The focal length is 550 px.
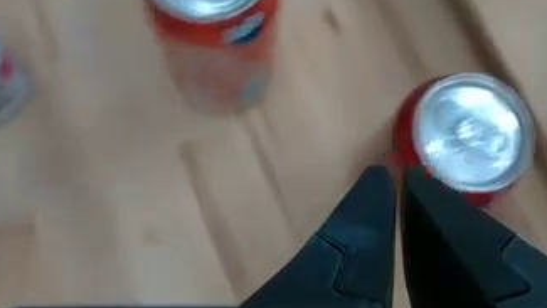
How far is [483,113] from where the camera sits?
236 mm

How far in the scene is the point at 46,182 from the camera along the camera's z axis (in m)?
0.347

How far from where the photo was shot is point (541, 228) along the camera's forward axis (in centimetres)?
34.7

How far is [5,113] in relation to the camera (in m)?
0.346

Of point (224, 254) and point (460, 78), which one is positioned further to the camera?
point (224, 254)

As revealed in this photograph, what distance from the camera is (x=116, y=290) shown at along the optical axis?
0.334 metres

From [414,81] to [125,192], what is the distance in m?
0.199

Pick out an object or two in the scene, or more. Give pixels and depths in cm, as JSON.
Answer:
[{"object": "red can", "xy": [468, 133], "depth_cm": 23.3}]

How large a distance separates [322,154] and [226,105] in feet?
0.224

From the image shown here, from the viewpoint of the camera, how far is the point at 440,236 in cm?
7.4

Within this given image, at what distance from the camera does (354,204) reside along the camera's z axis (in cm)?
8.6

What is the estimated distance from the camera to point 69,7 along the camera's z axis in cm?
37.4

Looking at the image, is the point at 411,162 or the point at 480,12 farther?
the point at 480,12

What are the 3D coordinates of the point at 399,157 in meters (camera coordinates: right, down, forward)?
(0.058, 0.001, 0.246)

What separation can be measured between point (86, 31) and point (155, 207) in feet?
0.411

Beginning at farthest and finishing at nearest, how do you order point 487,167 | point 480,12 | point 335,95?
point 335,95 → point 480,12 → point 487,167

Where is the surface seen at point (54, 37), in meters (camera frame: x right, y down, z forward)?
(-0.138, -0.075, 0.368)

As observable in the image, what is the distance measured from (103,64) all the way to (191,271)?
0.142m
